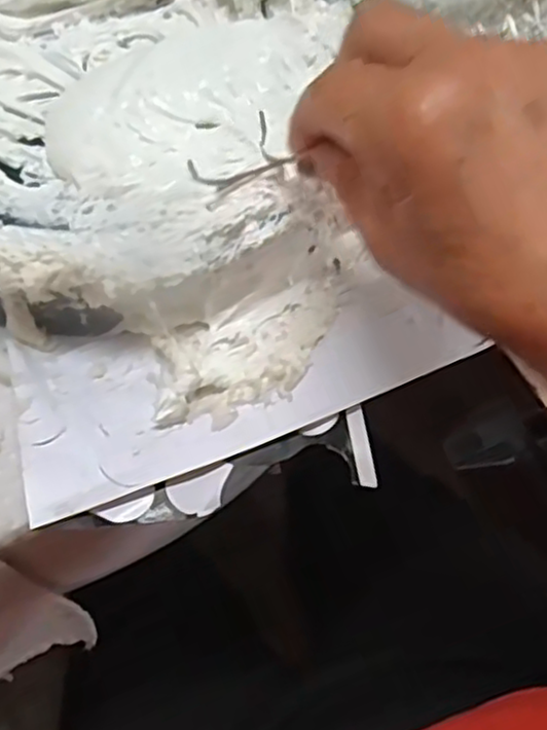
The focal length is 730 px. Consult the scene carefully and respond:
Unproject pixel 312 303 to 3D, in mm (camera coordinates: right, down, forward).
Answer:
(17, -27, 329)

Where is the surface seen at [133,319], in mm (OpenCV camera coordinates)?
(-60, -19, 306)

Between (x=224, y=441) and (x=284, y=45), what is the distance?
180 mm

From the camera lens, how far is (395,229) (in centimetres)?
23.0

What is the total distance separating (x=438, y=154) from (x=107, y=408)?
164mm

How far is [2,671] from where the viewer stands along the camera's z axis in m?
0.512

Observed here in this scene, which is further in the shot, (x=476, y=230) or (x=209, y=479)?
(x=209, y=479)

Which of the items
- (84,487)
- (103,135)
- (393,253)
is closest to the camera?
(393,253)

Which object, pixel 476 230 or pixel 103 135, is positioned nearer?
pixel 476 230

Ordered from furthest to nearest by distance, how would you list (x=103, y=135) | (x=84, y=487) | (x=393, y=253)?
(x=103, y=135)
(x=84, y=487)
(x=393, y=253)

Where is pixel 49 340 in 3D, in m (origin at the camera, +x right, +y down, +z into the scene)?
(-0.098, -0.011, 0.311)

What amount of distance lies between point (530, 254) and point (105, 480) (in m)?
0.169

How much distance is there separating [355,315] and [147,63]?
144 mm

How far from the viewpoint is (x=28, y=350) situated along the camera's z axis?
30.6cm

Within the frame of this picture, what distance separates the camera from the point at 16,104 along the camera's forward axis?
33.0cm

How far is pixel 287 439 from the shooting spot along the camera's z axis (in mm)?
302

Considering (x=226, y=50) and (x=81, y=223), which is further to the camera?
(x=226, y=50)

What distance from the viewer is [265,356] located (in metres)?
0.315

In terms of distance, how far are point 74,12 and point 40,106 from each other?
2.30 inches

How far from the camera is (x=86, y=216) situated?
29.2cm

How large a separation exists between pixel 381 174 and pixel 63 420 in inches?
6.12

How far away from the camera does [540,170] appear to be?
0.209m

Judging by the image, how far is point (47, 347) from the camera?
12.20 inches
